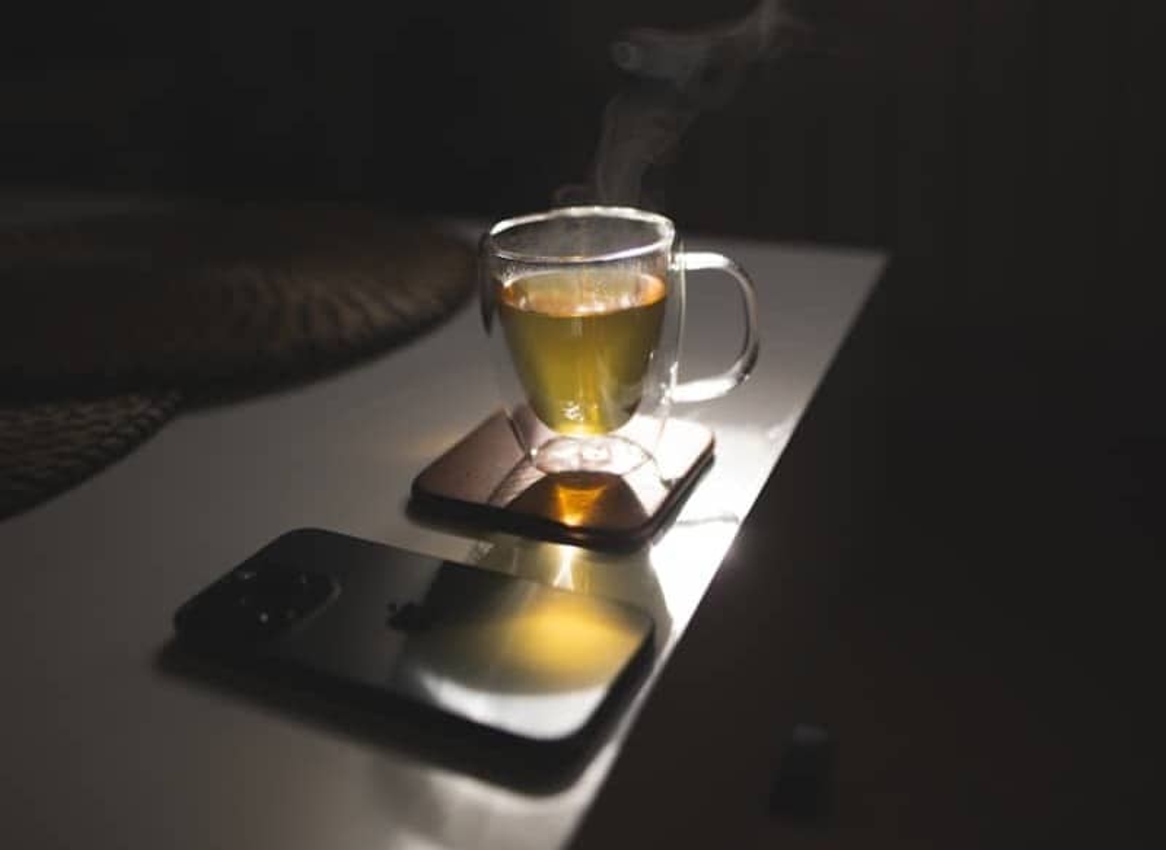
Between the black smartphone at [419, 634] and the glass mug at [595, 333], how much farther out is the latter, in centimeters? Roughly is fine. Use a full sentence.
The extra depth of the glass mug at [595, 333] over the black smartphone at [419, 634] is 10 centimetres.
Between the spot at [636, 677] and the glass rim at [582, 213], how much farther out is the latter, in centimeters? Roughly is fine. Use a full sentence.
The extra depth of the glass rim at [582, 213] over the spot at [636, 677] is 16 centimetres.
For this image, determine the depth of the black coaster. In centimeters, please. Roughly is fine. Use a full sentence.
The distance between the lens and the black coaster is 65 centimetres.
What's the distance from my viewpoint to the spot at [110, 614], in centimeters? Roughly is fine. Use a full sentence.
The range from the camera to the spot at [110, 614] is 60 centimetres.
